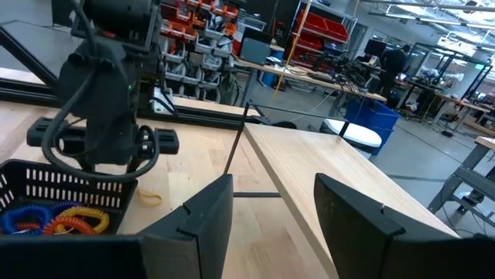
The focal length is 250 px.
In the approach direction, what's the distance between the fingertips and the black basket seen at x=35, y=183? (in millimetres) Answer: 187 millimetres.
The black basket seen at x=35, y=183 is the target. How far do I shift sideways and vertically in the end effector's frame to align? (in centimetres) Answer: Move the gripper 29 centimetres left and 11 centimetres down.
